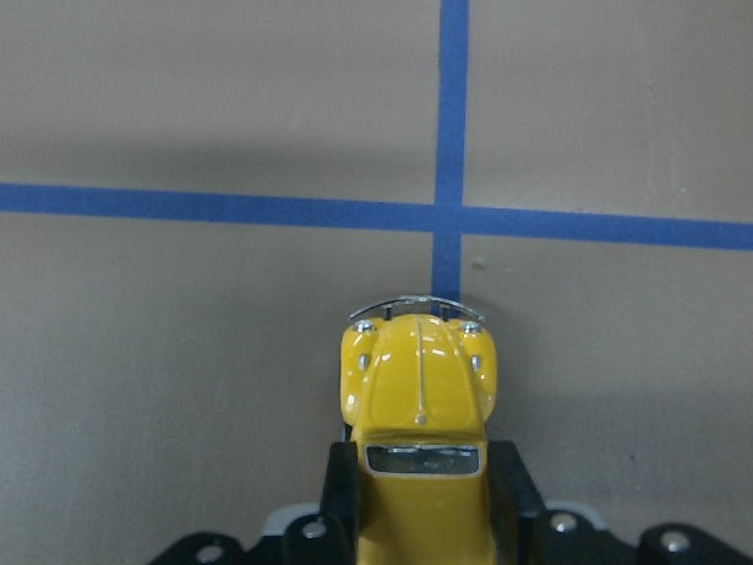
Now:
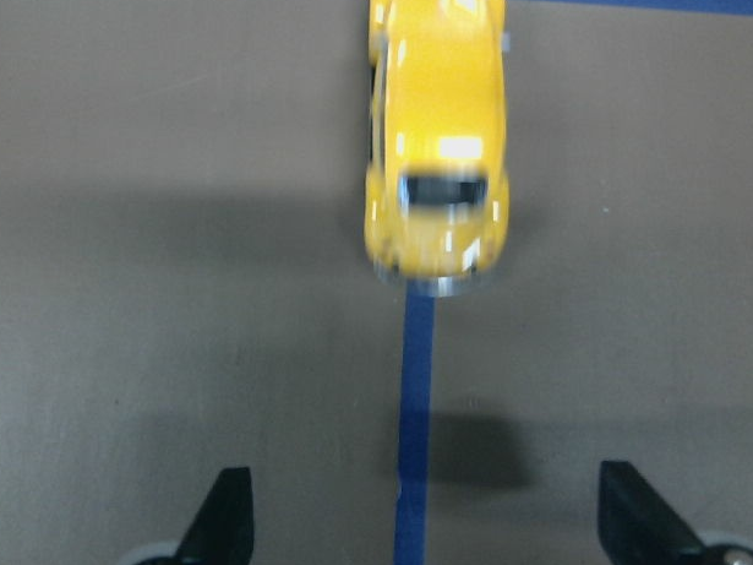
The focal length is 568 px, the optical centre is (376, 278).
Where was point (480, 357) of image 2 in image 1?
out of view
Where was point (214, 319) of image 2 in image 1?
out of view
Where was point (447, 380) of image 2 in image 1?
out of view
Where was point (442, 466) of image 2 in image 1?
out of view
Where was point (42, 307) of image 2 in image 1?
out of view
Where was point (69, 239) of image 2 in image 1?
out of view
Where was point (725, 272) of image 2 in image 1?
out of view
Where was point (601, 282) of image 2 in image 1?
out of view
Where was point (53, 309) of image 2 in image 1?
out of view
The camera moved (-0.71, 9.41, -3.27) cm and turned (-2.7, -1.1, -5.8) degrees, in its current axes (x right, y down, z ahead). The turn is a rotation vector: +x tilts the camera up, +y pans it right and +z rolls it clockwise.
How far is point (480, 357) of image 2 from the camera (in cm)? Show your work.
Match in image 1: out of view, so can't triangulate
Depth ≈ 21.0 cm
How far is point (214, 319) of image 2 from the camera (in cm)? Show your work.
Match in image 1: out of view, so can't triangulate
Depth ≈ 21.1 cm
